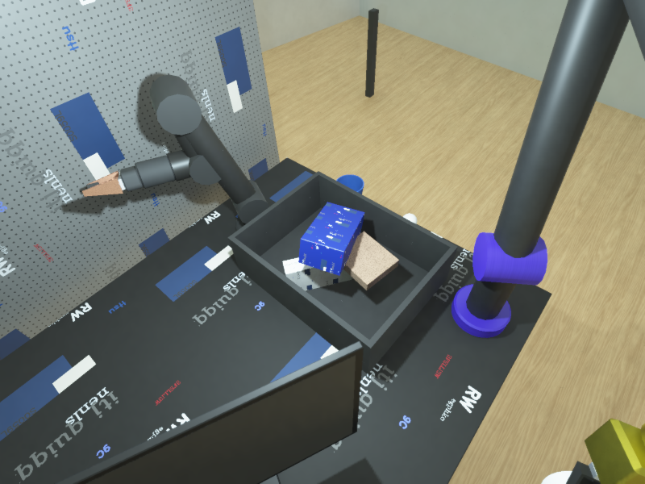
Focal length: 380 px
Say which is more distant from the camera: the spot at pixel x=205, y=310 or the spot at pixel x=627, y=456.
spot at pixel x=205, y=310
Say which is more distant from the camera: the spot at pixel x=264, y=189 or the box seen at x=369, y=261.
spot at pixel x=264, y=189
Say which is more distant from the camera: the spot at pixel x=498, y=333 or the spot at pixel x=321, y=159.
spot at pixel x=321, y=159
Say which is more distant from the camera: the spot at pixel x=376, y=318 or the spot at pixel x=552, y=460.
spot at pixel x=552, y=460
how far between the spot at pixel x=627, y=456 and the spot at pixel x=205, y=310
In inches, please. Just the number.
30
